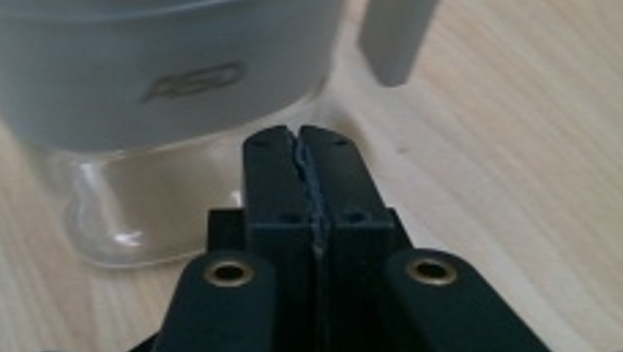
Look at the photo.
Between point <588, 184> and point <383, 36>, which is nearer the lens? point <383, 36>
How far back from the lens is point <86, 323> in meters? approximately 0.158m
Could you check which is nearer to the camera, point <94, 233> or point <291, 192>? point <291, 192>
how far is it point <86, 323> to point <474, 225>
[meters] approximately 0.120m
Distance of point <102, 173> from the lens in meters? approximately 0.177m
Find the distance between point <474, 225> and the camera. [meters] approximately 0.194m
